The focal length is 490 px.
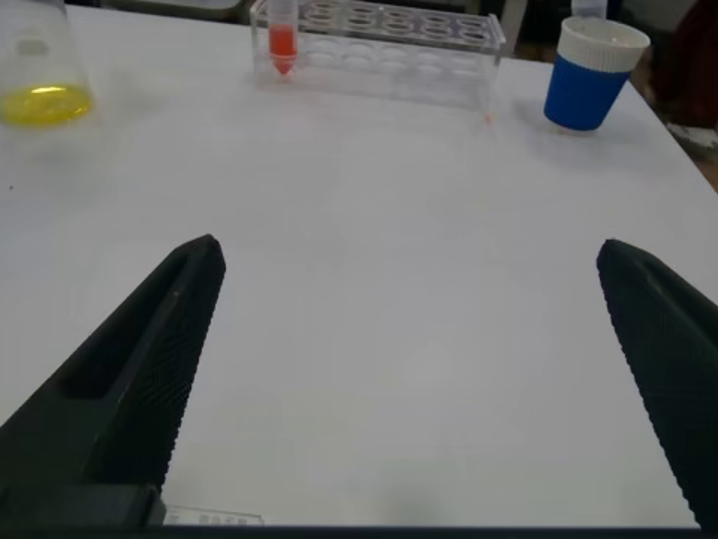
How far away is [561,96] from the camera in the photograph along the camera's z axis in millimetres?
467

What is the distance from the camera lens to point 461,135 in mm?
464

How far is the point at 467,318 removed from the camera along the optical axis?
298 mm

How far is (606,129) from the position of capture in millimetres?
497

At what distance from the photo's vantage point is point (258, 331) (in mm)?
280

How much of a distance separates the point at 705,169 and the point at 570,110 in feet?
6.249

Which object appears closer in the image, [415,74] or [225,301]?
[225,301]

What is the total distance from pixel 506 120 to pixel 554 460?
1.189 ft

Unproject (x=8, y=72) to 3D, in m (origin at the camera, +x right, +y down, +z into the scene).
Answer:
(-0.277, -0.155, 0.391)

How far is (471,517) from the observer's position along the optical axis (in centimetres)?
21.4

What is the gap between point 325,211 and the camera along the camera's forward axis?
36.4 cm

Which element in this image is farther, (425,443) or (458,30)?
(458,30)

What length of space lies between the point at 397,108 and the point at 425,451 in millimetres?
363

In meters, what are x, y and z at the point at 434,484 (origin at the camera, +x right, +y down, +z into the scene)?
(0.035, 0.100, 0.224)

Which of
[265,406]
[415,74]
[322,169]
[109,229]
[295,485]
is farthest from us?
[415,74]

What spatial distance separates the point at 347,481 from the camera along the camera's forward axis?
8.75 inches

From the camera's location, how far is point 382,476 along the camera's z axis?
225 mm

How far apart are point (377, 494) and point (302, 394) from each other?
0.206 feet

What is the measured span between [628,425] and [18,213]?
1.331ft

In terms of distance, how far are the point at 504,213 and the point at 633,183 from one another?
0.469 feet

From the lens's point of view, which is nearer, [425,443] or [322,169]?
[425,443]

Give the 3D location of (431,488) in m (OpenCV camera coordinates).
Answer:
(0.034, 0.101, 0.222)

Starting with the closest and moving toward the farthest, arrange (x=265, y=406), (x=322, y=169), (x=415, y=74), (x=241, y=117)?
(x=265, y=406) < (x=322, y=169) < (x=241, y=117) < (x=415, y=74)
